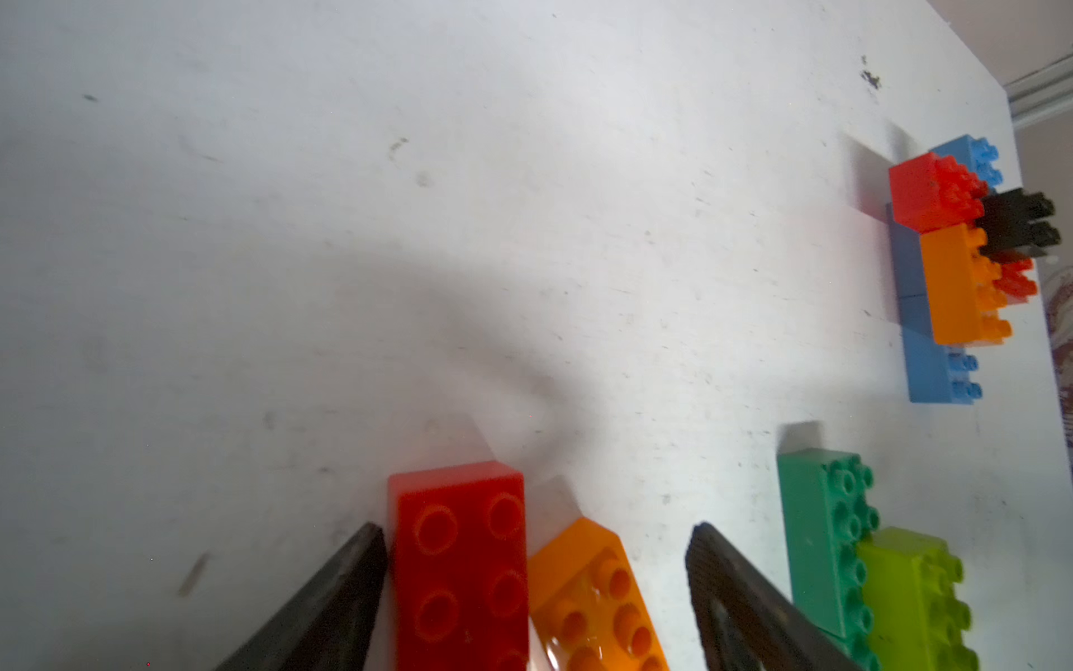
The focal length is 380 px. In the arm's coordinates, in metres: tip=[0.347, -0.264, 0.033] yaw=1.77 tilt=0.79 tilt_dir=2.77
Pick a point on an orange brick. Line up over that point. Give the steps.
Orange brick: at (967, 301)
Spot straight below the gripper: (534, 541)
Error right in the image ≈ 0.261 m
Error up in the image ≈ 0.081 m
Image right, in the arm's axes = (cos(yaw), sin(yaw)) = (cos(1.77), sin(1.77)) = (-0.198, 0.980)
Image up, in the arm's axes = (-sin(yaw), cos(yaw)) = (-0.980, -0.198)
Move = error right · image right + error up · image up = 0.261 · (-0.198, 0.980) + 0.081 · (-0.980, -0.198) = (-0.131, 0.240) m
Goal = tip + move = (0.347, -0.264) + (-0.131, 0.240) = (0.216, -0.024) m
Distance to move = √((-0.131)² + 0.240²) = 0.273 m
Lined up to begin with (within 0.02 m)? 0.273 ≥ 0.02, so no
